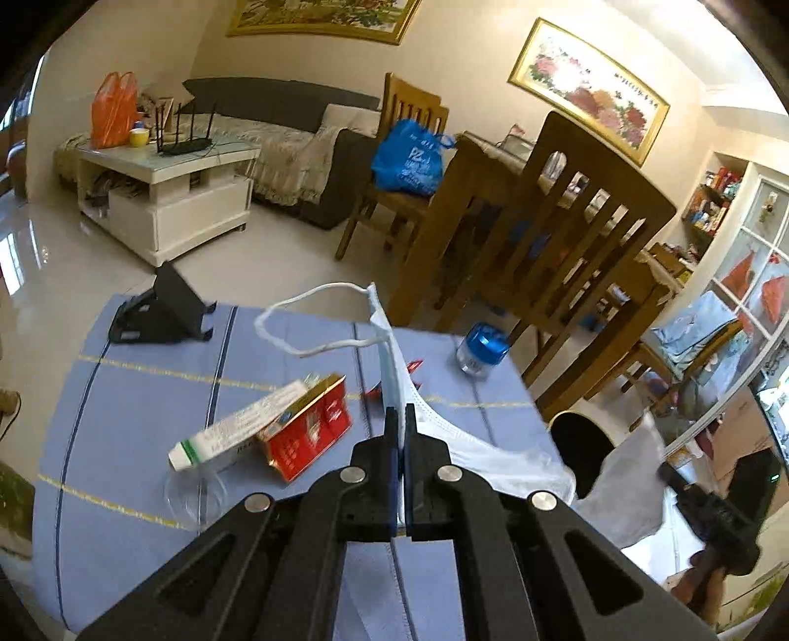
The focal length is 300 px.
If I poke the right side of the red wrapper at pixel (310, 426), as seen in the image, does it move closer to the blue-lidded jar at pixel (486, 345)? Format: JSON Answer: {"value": "no"}
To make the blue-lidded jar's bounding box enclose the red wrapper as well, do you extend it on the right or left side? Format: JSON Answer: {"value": "left"}
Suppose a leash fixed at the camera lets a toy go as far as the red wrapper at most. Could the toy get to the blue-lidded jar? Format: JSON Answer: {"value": "no"}
